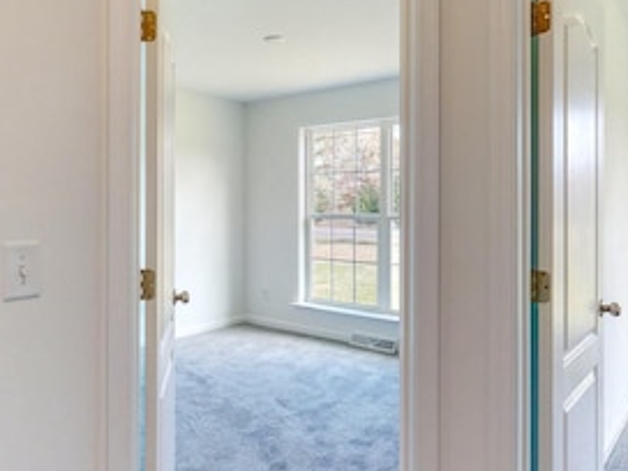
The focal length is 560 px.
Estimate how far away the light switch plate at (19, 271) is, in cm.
121.8
